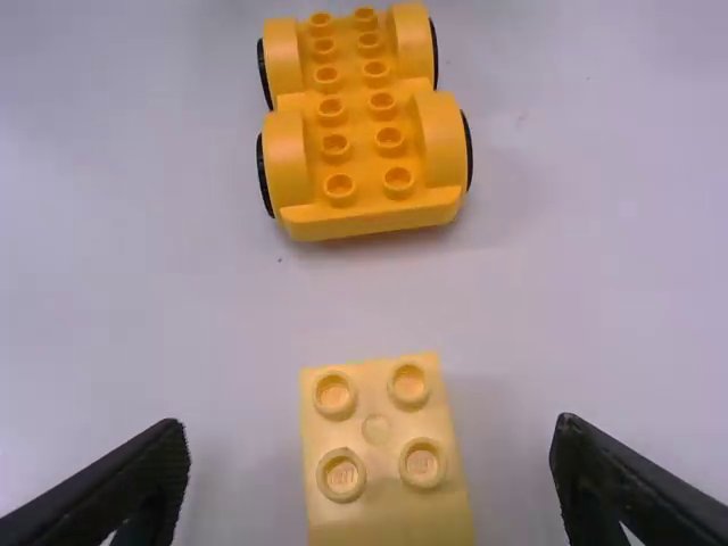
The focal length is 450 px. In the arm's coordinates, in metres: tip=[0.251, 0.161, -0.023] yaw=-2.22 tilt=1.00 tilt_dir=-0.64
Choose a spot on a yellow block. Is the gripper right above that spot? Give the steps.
Yellow block: at (382, 466)
Spot straight below the gripper: (368, 441)
Error right in the picture ~ 0.003 m
Error up in the picture ~ -0.005 m
Picture right, in the arm's axes = (cos(yaw), sin(yaw)) = (cos(-2.22), sin(-2.22)) = (-0.605, -0.797)
Picture up, in the arm's axes = (-sin(yaw), cos(yaw)) = (0.797, -0.605)
Move = error right * picture right + error up * picture up = 0.003 * (-0.605, -0.797) + (-0.005) * (0.797, -0.605) = (-0.006, 0.001) m
New position = tip + move = (0.251, 0.161) + (-0.006, 0.001) = (0.245, 0.162) m
Length of the move = sqrt((-0.006)**2 + 0.001**2) = 0.006 m
Lined up (within 0.02 m)? 0.006 < 0.02, so yes
